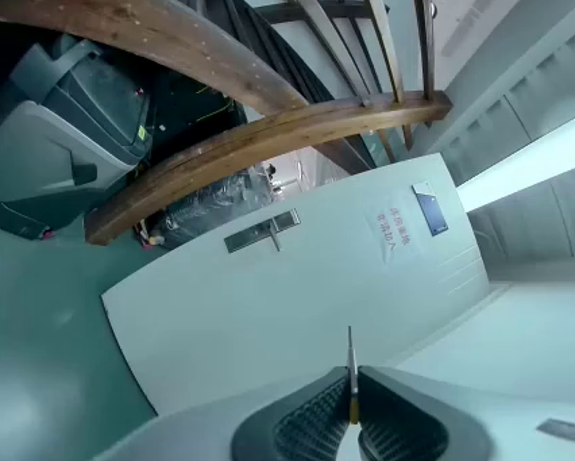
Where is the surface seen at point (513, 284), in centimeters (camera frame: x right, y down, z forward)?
(121.9, 24.2, 65.3)

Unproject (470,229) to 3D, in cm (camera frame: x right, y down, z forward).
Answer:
(95.3, -5.1, 81.2)

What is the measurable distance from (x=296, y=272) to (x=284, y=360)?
1.282 feet

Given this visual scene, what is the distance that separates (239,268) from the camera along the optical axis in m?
0.886

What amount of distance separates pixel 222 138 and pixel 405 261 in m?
1.054

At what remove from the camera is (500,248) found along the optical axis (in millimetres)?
1008

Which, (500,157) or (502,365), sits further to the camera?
(500,157)

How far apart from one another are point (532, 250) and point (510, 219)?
0.889 feet

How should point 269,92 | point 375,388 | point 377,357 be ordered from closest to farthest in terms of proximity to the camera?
point 375,388 → point 377,357 → point 269,92

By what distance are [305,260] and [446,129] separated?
1.333 metres

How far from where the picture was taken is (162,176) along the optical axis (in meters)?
1.000

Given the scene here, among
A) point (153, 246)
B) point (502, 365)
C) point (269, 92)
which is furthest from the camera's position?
point (153, 246)

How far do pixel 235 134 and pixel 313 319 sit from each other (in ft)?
3.072

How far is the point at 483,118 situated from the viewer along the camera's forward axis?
3.010 feet

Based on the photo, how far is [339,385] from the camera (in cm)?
7.3

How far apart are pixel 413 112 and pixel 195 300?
1503 millimetres

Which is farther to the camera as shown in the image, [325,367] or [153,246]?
[153,246]

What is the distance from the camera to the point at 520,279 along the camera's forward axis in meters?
0.689

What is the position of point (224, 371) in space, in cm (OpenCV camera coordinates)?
(-31.4, 60.6, 79.4)

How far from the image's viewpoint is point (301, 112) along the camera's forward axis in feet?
3.262

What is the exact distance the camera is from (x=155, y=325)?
2.868 feet

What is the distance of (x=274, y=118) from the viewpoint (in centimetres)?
99.9

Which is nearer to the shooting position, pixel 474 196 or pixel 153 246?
pixel 474 196
